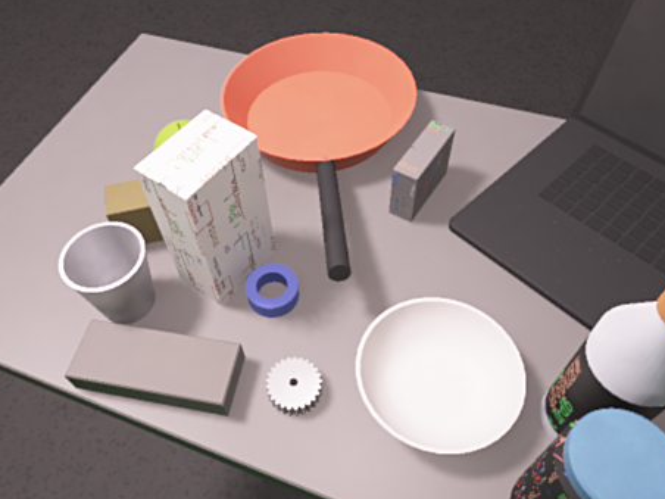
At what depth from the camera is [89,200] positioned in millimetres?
666

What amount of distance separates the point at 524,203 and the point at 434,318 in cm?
18.7

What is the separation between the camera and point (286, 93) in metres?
0.77

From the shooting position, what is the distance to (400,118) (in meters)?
0.70

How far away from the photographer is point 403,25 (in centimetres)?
204.1

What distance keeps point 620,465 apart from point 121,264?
18.31 inches

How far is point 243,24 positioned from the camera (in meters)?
2.07

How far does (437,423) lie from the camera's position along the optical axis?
50.2 cm

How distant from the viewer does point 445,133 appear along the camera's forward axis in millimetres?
620

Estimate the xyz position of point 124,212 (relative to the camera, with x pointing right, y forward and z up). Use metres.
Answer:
(-0.215, 0.580, 0.038)

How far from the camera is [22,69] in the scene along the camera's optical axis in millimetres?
1945

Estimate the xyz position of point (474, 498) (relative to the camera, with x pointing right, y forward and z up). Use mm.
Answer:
(115, 470, -202)

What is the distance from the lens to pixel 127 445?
3.871 feet

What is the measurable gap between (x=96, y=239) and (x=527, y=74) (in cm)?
166.5

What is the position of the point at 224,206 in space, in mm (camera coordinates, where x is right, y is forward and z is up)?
(-95, 494, 37)

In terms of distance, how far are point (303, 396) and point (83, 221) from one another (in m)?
0.34
